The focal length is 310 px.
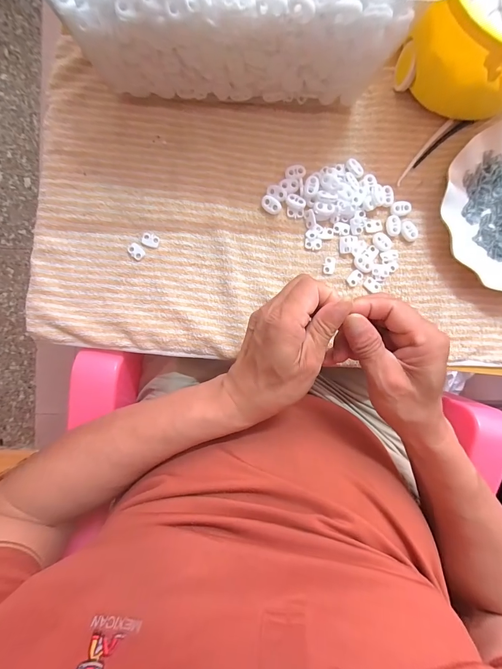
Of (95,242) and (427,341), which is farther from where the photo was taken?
(95,242)

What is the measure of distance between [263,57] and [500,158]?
10.76 inches

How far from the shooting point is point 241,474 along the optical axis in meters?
0.25

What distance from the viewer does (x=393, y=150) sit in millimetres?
346

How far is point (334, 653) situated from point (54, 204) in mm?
430

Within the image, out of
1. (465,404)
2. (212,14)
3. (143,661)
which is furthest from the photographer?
(465,404)

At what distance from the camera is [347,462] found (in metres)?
0.27

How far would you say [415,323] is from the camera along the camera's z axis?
9.21 inches

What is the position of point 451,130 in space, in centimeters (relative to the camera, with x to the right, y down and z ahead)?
(22.2, -22.5, 34.4)

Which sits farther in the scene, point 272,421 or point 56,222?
point 56,222

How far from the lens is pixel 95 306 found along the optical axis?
0.33 metres

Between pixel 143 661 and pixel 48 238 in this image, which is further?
pixel 48 238

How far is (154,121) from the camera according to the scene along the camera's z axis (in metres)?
0.33

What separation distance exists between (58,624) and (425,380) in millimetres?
274

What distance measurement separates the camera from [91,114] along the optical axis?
12.96 inches

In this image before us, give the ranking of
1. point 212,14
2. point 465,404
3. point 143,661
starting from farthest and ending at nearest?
point 465,404, point 212,14, point 143,661

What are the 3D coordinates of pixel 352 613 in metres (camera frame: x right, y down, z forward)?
(0.062, 0.171, 0.191)

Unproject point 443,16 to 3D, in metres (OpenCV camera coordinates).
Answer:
(0.160, -0.265, 0.259)

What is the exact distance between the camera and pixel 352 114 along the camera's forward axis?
34.4 centimetres

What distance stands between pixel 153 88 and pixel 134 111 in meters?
0.04

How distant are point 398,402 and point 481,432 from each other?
235 mm

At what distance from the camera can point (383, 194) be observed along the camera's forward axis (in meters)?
0.34

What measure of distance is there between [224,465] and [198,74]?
0.35 metres
